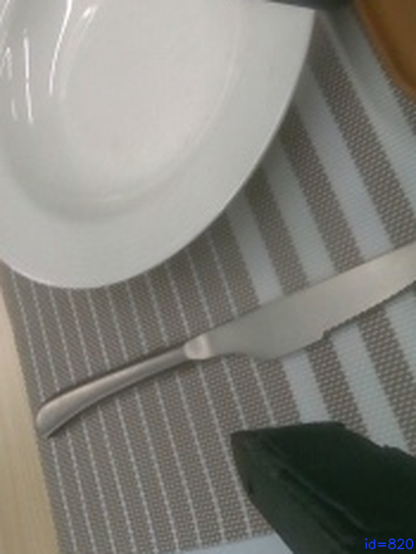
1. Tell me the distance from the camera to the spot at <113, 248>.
Roughly 0.210 metres.
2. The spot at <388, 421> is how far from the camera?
0.176 metres, roughly.
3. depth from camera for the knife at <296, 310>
0.196 metres or so.
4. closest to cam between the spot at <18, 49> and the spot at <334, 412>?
Looks like the spot at <334, 412>.
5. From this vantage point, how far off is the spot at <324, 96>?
Maybe 0.195 metres.
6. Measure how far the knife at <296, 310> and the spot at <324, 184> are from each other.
0.049 metres or so.
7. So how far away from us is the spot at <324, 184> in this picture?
0.194 metres from the camera.
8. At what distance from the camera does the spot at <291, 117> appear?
Looks like 0.202 metres.
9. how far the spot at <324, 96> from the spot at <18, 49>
roughly 0.167 metres
